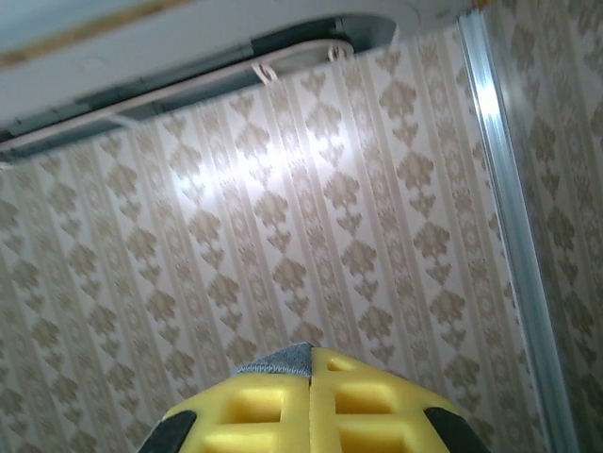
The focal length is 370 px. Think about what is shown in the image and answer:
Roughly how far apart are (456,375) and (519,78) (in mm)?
543

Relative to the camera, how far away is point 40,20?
201.8 cm

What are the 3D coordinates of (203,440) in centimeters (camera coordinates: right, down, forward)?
(-1.6, 3.3, 5.7)

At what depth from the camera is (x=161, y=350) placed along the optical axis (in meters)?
0.779

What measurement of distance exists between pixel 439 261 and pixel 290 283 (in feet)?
0.952

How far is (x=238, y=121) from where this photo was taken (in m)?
0.706

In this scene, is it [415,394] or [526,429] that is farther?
[526,429]

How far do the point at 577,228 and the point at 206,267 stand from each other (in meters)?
0.630

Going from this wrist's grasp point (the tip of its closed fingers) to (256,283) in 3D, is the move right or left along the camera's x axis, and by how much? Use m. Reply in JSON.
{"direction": "left", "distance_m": 0.097}

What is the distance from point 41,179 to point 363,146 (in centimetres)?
66.5

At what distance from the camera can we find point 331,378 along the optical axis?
2.90 inches

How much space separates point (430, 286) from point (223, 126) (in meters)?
0.502

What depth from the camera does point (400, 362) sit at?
72.9 centimetres

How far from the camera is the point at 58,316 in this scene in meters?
0.795

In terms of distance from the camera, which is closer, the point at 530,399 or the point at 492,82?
the point at 492,82

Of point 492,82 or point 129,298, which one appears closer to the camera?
point 492,82

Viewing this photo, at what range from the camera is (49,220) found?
30.30 inches

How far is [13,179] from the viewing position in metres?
0.767

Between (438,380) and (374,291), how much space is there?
0.728 ft

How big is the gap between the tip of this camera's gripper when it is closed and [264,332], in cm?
68.8

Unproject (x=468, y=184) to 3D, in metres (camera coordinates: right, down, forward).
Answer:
(0.304, -0.077, 0.677)

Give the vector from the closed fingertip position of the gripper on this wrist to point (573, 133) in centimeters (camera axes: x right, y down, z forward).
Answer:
(34.0, -15.3, 36.7)

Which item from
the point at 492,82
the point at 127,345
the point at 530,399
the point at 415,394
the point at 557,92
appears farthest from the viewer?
the point at 127,345

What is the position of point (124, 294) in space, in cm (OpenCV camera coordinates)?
(-37.9, 14.5, 77.3)

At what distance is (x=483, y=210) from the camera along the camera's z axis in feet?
2.231

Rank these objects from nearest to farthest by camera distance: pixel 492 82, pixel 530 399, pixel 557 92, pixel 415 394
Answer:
1. pixel 415 394
2. pixel 557 92
3. pixel 492 82
4. pixel 530 399

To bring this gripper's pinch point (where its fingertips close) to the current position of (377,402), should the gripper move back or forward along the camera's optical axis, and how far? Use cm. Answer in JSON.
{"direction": "back", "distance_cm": 2.2}
